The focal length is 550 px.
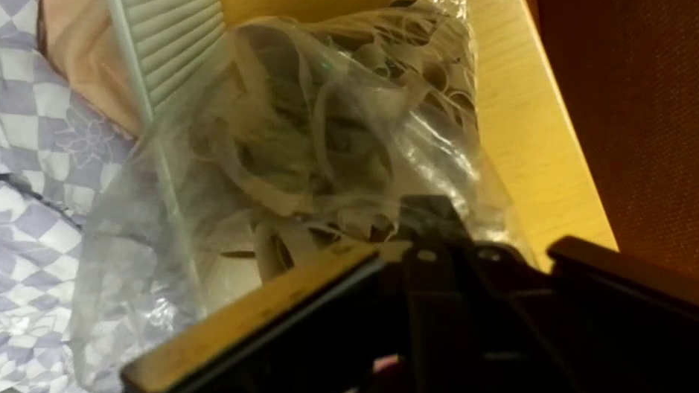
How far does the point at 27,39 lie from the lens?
0.814 ft

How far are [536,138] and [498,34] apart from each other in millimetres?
76

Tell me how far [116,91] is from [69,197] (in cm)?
5.3

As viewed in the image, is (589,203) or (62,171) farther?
(589,203)

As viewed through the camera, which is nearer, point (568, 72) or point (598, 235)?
point (598, 235)

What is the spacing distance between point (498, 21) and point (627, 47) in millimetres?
239

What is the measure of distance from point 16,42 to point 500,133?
28.2 centimetres

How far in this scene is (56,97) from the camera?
23.6 cm

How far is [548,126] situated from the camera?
36.2 centimetres

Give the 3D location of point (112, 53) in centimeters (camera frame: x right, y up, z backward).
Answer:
(-11.0, 6.6, -24.8)

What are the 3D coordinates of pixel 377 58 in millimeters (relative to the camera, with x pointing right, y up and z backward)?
(12, 60, -234)

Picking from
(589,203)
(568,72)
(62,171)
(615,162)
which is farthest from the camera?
(568,72)

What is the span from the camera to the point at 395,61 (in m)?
0.242

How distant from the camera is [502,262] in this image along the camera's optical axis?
0.124 m

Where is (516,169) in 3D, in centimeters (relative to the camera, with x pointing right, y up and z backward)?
(11.5, 1.9, -37.8)

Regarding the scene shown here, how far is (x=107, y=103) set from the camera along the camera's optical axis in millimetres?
246

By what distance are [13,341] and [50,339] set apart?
0.070ft

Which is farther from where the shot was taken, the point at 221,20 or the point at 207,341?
the point at 221,20

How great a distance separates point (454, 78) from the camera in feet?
0.874

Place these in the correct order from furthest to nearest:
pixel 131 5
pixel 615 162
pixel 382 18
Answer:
pixel 615 162 > pixel 382 18 > pixel 131 5

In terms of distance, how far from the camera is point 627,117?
528mm

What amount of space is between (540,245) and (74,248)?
0.308m

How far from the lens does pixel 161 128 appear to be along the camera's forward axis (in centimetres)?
20.8
